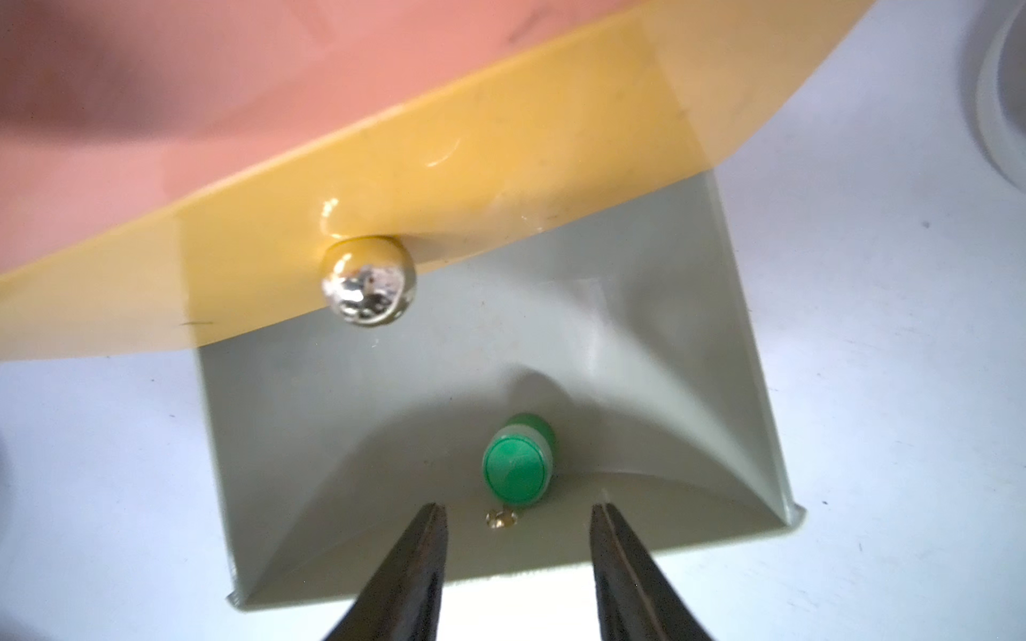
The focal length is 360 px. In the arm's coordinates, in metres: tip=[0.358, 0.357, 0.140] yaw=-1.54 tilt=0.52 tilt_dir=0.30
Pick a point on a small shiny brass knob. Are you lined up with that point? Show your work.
Small shiny brass knob: pixel (368, 272)
Where the gripper would land: (542, 430)
Gap right in the image ≈ -0.031 m
Gap up in the image ≈ 0.060 m
Image right, in the arm's axes = (cos(yaw), sin(yaw)) = (cos(-1.54), sin(-1.54)) = (0.031, -1.000)
Image up, in the arm's axes = (-sin(yaw), cos(yaw)) = (1.000, 0.031)
Move = gap right · image right + gap up · image up = -0.031 · (0.031, -1.000) + 0.060 · (1.000, 0.031) = (0.059, 0.033) m
Goal = tip + move = (0.358, 0.357) + (0.059, 0.033) = (0.417, 0.390) m
Length of the move = √(0.059² + 0.033²) = 0.068 m
Lined up (within 0.02 m)? 0.068 ≥ 0.02, so no
